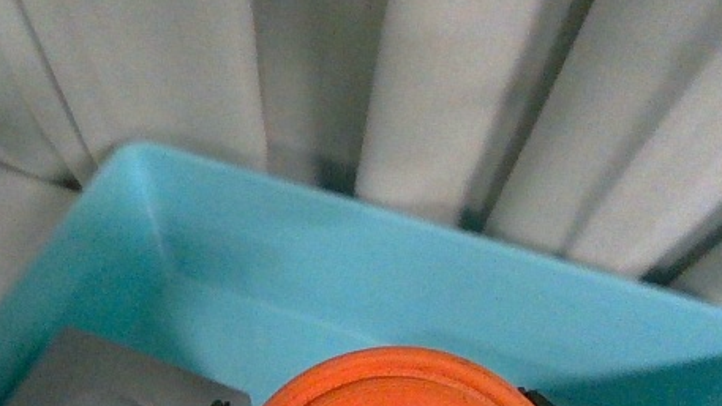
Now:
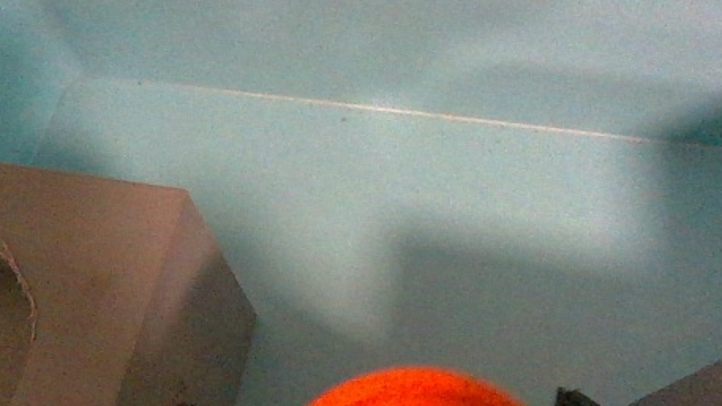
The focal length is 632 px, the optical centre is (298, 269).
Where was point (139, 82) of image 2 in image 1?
[206, 288]
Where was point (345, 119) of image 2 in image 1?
[333, 339]
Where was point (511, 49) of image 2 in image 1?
[436, 324]
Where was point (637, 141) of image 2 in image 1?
hidden
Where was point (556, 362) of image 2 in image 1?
out of view
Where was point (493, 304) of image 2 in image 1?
out of view
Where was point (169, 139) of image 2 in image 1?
[219, 330]
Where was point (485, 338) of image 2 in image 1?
out of view
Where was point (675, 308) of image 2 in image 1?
out of view
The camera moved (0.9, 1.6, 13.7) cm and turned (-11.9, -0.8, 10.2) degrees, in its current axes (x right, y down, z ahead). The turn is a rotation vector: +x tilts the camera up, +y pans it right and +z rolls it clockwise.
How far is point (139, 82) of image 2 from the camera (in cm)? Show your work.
In image 1: (206, 288)
Lens distortion: small
With the camera's turn undone = (206, 288) rotated by (11.9, 0.8, -10.2) degrees = (207, 172)
Shift in y = 172 - 82 = 90 px
Pixels from centre = 172 - 269 = -97 px
Depth = (focal length * move down - pixels from centre * move ahead) / shift = (632 * 1.6 - (-97) * 13.7) / 90 = (1011.2 - (-1328.9)) / 90 = 2340.1 / 90 = 26.0 cm
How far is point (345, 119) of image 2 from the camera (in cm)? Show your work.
In image 1: (333, 339)
Lens distortion: small
With the camera's turn undone = (333, 339) rotated by (11.9, 0.8, -10.2) degrees = (342, 200)
Shift in y = 200 - 119 = 81 px
Pixels from centre = 200 - 269 = -69 px
Depth = (focal length * move down - pixels from centre * move ahead) / shift = (632 * 1.6 - (-69) * 13.7) / 81 = (1011.2 - (-945.3)) / 81 = 1956.5 / 81 = 24.2 cm
